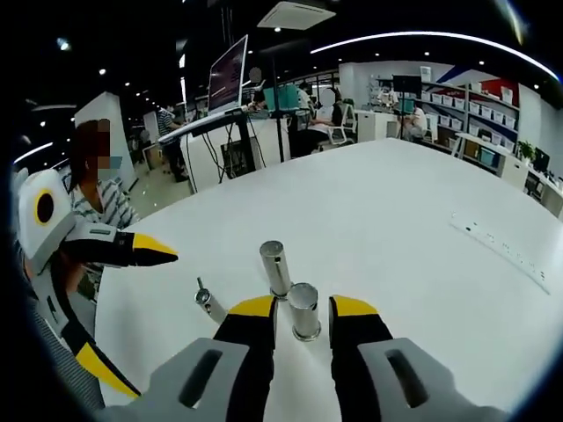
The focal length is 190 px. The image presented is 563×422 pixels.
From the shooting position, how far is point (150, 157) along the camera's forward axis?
12.007ft

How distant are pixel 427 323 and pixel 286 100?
5.790 ft

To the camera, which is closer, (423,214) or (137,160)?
(423,214)

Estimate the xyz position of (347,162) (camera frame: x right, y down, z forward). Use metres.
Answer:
(0.151, -0.149, 0.491)

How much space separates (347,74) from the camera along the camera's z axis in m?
4.672

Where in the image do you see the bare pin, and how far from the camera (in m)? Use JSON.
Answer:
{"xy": [305, 309], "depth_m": 0.101}

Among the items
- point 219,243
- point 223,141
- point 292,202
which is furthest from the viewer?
point 223,141

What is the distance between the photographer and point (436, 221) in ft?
0.797

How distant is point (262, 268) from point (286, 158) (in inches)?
79.68

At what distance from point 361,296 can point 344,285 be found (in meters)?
0.023

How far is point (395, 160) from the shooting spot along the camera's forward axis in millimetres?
494

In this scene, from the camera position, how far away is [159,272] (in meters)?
0.206

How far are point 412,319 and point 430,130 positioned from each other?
4.406 m

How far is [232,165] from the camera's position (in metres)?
2.265

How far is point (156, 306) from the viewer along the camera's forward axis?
159mm

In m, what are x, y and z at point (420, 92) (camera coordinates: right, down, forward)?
(2.376, -2.299, 2.287)

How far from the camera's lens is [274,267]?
147mm

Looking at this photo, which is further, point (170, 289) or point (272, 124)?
point (272, 124)
